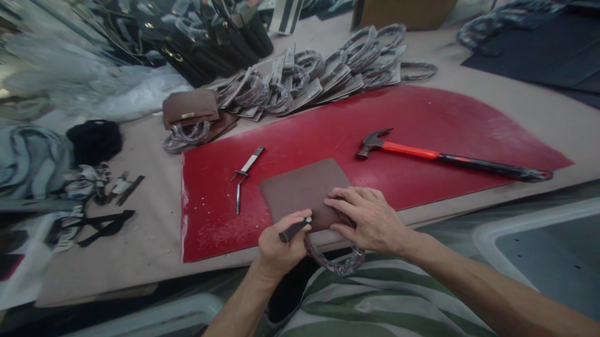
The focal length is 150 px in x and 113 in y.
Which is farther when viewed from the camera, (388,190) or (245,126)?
(245,126)

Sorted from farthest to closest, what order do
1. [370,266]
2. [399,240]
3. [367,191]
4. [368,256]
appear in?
[368,256] > [370,266] > [367,191] > [399,240]

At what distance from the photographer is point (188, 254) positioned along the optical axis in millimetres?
317

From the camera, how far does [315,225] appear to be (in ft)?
0.923

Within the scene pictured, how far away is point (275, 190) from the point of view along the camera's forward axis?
0.331m

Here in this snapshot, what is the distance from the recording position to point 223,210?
0.343 m

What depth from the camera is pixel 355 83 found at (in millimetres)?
396

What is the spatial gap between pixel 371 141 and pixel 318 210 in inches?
8.65

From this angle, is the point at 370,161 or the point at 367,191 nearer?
the point at 367,191

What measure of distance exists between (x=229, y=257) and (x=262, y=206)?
0.505ft

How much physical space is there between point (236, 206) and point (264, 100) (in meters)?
0.405

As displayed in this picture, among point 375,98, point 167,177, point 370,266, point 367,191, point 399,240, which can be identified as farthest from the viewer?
point 167,177

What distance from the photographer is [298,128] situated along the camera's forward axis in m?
0.404

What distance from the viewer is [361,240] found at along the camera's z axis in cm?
22.4

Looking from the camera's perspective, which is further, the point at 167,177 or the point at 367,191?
the point at 167,177

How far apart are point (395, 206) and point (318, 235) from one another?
0.162m

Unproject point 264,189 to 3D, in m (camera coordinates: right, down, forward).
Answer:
(-0.066, 0.063, 0.340)

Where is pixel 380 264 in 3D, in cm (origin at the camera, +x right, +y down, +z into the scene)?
(17.3, 25.3, 29.5)

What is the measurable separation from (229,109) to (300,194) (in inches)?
18.55

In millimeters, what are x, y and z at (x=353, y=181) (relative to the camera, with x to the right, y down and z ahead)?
(123, 34, 302)

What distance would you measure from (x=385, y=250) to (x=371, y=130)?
1.018 ft

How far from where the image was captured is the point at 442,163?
0.943 ft

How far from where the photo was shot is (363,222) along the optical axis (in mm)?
224
